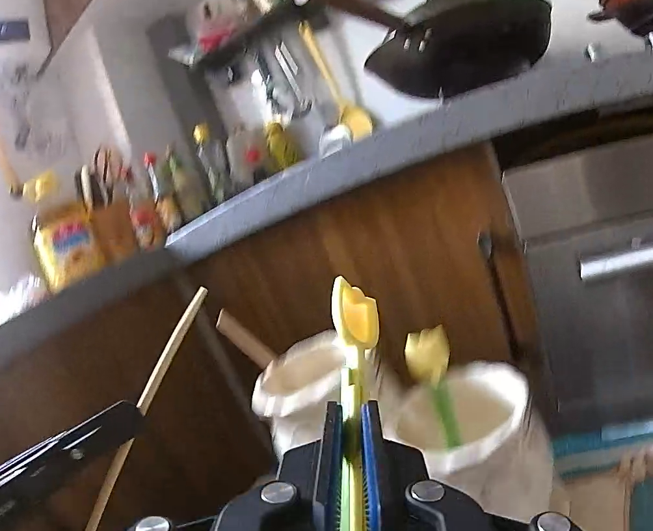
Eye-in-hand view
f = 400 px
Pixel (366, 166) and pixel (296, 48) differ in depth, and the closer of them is pixel (366, 166).
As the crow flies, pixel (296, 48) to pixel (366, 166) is 727 mm.
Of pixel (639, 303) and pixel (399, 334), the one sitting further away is pixel (399, 334).
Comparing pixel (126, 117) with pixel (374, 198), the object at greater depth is pixel (126, 117).
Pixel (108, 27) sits 921 mm from the camera.
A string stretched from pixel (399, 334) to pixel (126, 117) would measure 926 mm.
